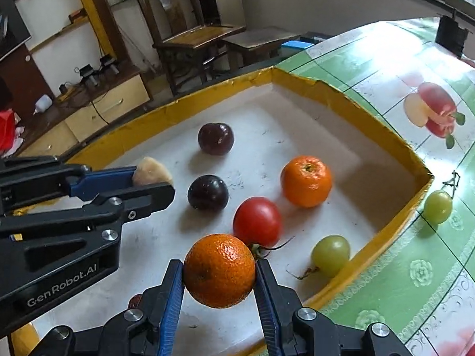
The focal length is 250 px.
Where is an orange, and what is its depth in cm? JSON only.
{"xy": [219, 264], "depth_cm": 10.4}
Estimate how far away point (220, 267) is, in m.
0.104
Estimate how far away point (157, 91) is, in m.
1.687
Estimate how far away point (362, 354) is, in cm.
6.0
